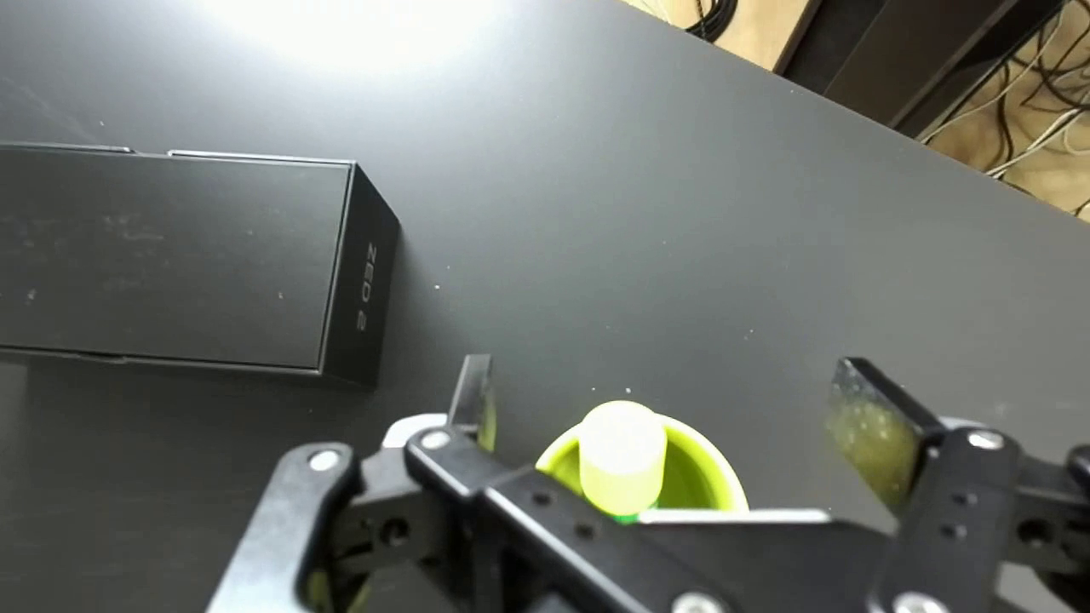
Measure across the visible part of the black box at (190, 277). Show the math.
True size ≈ 9.9 cm
Edges: (183, 365), (202, 154)
Size in pixels = √((202 − 183)² + (365 − 154)²) = 212 px
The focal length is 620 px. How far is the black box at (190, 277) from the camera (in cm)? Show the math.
Distance = focal length × true size ÷ size in pixels = 620 × 9.9 ÷ 212 = 29.0 cm
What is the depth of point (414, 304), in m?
0.354
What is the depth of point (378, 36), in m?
0.392
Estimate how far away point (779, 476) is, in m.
0.325
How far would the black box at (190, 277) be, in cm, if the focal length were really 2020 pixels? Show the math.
Distance = focal length × true size ÷ size in pixels = 2020 × 9.9 ÷ 212 = 94.3 cm
